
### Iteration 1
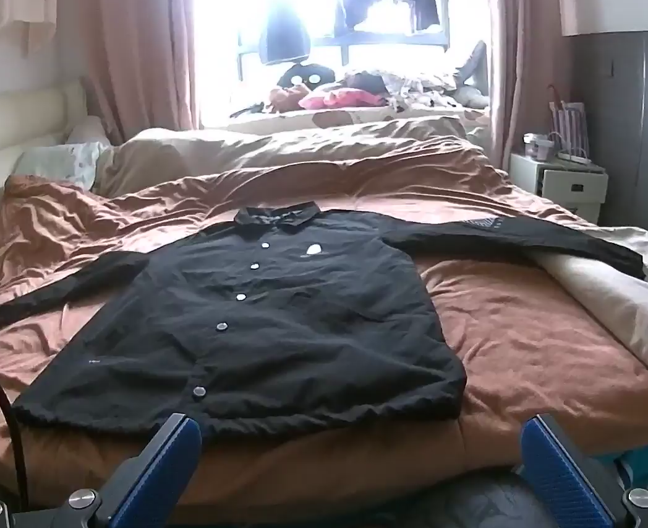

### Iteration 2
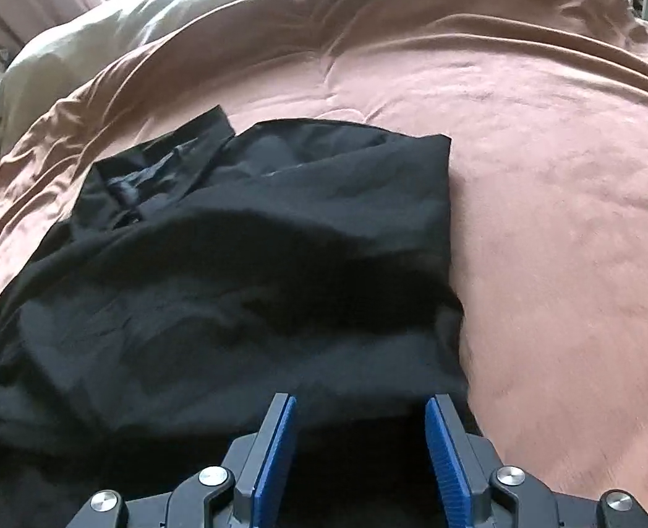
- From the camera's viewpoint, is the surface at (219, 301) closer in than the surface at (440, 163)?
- yes
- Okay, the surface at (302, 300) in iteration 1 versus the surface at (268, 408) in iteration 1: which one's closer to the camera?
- the surface at (268, 408) in iteration 1
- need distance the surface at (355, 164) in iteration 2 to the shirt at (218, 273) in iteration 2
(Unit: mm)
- 116mm
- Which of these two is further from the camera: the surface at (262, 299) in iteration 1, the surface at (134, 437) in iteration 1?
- the surface at (262, 299) in iteration 1
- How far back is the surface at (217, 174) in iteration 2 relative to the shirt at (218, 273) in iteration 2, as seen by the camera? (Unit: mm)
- 106mm
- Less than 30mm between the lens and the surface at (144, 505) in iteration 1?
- no
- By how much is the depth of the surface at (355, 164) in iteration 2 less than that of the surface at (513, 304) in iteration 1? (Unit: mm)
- 178mm
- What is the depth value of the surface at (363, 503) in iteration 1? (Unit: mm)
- 260mm
